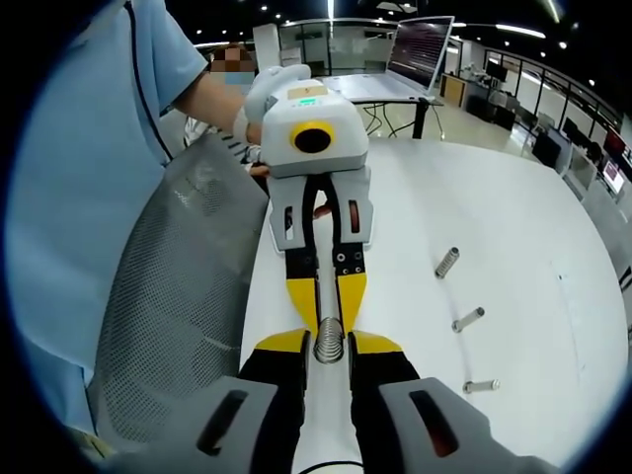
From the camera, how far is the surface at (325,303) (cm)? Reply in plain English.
The camera is 25.1cm from the surface at (325,303).
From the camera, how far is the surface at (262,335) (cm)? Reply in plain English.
The camera is 22.8cm from the surface at (262,335).
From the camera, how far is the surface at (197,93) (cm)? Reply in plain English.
The camera is 19.3cm from the surface at (197,93).
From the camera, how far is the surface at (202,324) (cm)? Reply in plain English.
The camera is 21.3cm from the surface at (202,324).
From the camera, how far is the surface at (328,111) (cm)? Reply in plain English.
The camera is 10.0cm from the surface at (328,111).
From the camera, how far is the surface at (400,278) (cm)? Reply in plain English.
The camera is 26.2cm from the surface at (400,278).
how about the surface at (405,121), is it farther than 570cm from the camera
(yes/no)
no
